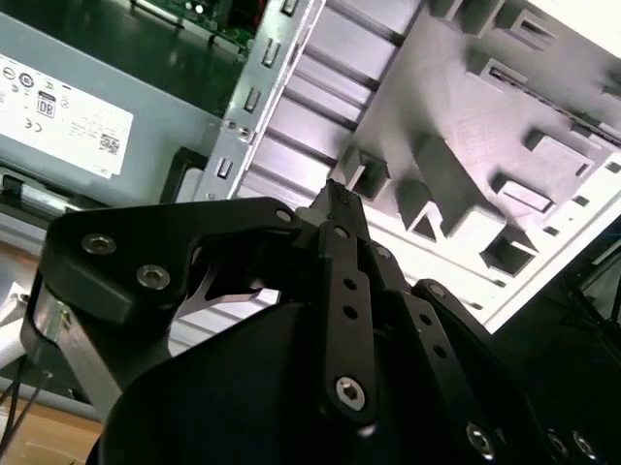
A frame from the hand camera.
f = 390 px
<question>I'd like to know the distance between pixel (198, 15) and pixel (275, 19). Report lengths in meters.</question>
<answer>0.175 m.</answer>
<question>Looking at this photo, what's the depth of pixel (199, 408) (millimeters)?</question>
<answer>59 mm.</answer>
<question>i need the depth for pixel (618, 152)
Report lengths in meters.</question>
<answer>0.346 m.</answer>
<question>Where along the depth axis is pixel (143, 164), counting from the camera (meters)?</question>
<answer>0.207 m.</answer>
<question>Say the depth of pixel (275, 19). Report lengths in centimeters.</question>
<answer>15.5 cm.</answer>
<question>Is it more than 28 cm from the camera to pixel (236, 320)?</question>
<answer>Yes.</answer>
